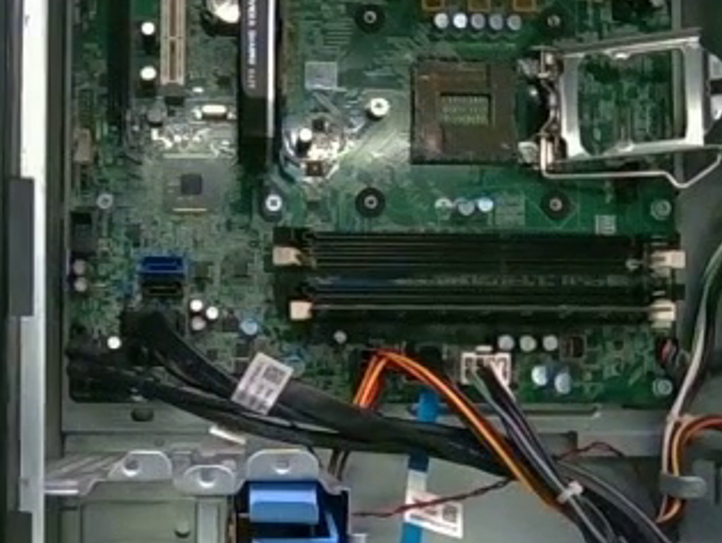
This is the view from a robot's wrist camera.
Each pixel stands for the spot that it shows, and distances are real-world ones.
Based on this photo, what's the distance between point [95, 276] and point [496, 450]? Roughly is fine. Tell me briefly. distance from point [95, 276] to point [496, 450] is roughly 166 mm
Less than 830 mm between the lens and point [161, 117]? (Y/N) Y
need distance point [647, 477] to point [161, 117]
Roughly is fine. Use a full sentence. In the real scene, point [647, 477] and point [161, 117] are separated by 245 mm, point to point.
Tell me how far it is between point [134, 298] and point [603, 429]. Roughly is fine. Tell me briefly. distance from point [134, 298] to point [603, 429] is roughly 200 mm
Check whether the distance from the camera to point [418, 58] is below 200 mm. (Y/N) N
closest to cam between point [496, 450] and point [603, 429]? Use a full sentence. Between point [603, 429] and point [496, 450], the nearer to the camera turns out to be point [496, 450].
